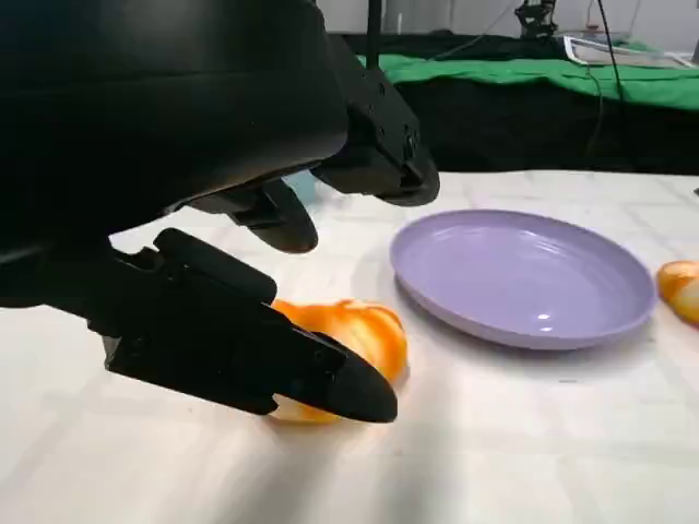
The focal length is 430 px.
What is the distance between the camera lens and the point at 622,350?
0.937 ft

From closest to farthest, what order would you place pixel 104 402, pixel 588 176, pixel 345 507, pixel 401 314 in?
pixel 345 507 < pixel 104 402 < pixel 401 314 < pixel 588 176

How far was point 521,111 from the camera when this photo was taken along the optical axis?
0.807 metres

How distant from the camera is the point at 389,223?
0.460 metres

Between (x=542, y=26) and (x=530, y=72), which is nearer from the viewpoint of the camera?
(x=530, y=72)

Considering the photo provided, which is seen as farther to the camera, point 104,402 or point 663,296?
point 663,296

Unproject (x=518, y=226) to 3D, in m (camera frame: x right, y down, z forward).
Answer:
(0.156, -0.036, 0.412)

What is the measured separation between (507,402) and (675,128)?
2.638 feet

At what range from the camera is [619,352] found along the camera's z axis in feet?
0.936

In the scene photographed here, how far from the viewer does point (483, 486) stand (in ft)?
0.669

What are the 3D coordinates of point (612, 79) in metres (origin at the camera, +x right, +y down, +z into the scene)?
(0.473, -0.342, 0.784)

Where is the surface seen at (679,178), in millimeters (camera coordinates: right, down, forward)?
(452, -119, 592)

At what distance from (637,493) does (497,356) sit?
0.103 meters

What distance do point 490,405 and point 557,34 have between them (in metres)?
1.345

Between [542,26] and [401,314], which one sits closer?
[401,314]

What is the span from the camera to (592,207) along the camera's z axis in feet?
1.638

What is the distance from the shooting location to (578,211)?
1.616ft

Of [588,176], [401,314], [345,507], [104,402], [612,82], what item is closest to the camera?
[345,507]

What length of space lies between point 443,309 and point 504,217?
177 millimetres

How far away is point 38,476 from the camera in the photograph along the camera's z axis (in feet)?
0.679

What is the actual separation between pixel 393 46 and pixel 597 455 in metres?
1.045

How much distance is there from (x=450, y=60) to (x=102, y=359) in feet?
2.963

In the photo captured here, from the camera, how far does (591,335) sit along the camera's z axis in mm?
253
